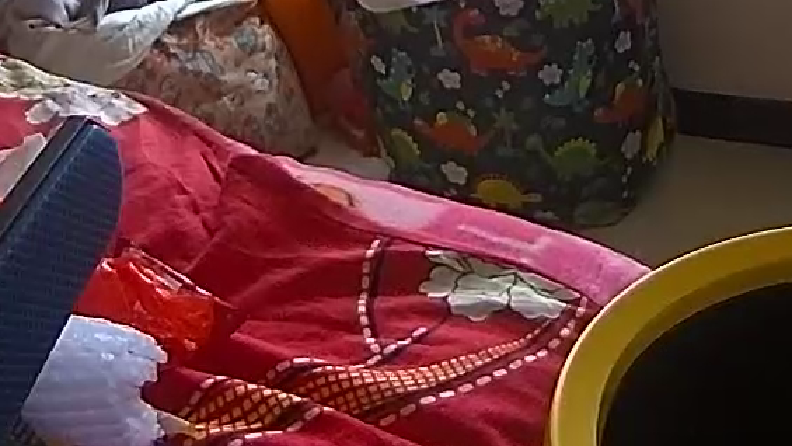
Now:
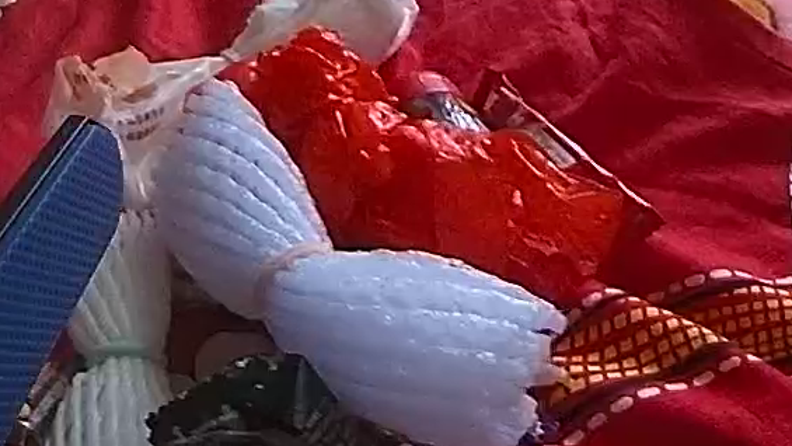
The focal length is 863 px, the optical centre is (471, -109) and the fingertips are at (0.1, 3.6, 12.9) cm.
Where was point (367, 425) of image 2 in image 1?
[50, 440]
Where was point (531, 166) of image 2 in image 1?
[145, 276]
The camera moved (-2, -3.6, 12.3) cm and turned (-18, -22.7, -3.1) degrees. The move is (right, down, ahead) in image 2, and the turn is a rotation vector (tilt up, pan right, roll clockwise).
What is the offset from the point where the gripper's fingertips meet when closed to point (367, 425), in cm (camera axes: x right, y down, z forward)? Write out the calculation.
In image 1: (50, 440)
Lens distortion: too large to triangulate
Depth by eye ≈ 17.6 cm
Right of the camera ≈ -2.5 cm
Down from the camera ≈ 12.7 cm
Offset = (right, down, depth) - fingertips = (-2.5, 12.7, 17.6) - (0.1, 3.6, 12.9) = (-2.6, 9.1, 4.7) cm
Would closing now pinch that exact spot? no
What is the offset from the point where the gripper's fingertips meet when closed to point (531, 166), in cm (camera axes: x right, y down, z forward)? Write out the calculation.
In image 1: (145, 276)
Lens distortion: too large to triangulate
Depth by eye ≈ 24.6 cm
Right of the camera ≈ 1.8 cm
Down from the camera ≈ 8.1 cm
Offset = (right, down, depth) - fingertips = (1.8, 8.1, 24.6) - (0.1, 3.6, 12.9) = (1.7, 4.5, 11.7) cm
Would closing now pinch that exact spot? no
